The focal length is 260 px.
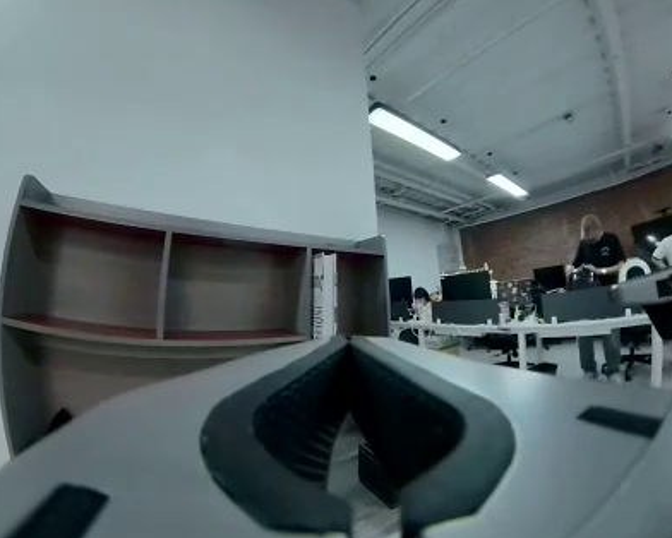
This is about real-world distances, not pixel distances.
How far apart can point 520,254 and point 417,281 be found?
2.09m

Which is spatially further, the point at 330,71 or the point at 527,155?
the point at 527,155

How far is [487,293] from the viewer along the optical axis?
7.940 feet

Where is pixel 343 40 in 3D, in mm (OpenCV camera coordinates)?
(34, -1096, 933)

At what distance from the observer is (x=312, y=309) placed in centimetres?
61.6

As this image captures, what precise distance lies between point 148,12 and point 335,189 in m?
0.88

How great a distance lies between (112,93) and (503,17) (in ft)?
7.50

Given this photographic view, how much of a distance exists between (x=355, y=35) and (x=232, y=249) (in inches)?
50.16

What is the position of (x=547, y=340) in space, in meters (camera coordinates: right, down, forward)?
(3.581, 1.402, 3.762)

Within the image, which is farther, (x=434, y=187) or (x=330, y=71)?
(x=434, y=187)

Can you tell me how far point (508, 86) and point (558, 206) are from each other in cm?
333.6

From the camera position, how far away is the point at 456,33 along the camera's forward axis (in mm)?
1258

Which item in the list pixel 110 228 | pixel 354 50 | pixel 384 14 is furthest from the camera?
pixel 384 14

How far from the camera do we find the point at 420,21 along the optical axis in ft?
3.92

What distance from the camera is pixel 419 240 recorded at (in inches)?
201.06

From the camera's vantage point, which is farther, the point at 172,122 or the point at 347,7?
the point at 347,7

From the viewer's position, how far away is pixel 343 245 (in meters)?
0.81

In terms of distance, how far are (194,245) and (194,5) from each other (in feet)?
2.82

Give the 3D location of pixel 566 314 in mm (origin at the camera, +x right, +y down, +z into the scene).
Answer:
(1860, 470, 1727)

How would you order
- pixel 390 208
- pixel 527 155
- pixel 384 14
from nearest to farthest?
pixel 384 14, pixel 527 155, pixel 390 208

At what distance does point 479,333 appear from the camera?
8.038 ft

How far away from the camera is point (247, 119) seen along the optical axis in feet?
2.15

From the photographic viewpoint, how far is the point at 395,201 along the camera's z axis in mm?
4407
